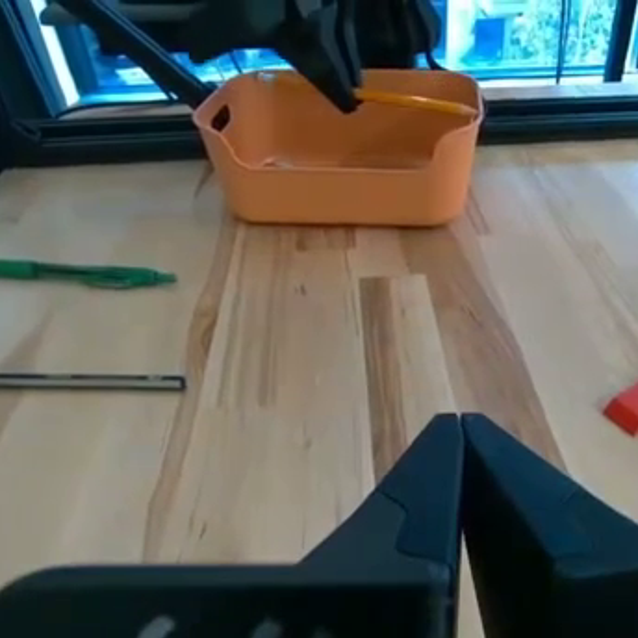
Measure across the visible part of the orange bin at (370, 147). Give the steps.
Real size ≈ 18.1 cm
Edges: (206, 148), (473, 148)
Size in pixels = 473 − 206 = 267 px
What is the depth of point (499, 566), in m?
0.076
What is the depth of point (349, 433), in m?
0.294
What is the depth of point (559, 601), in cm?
5.6
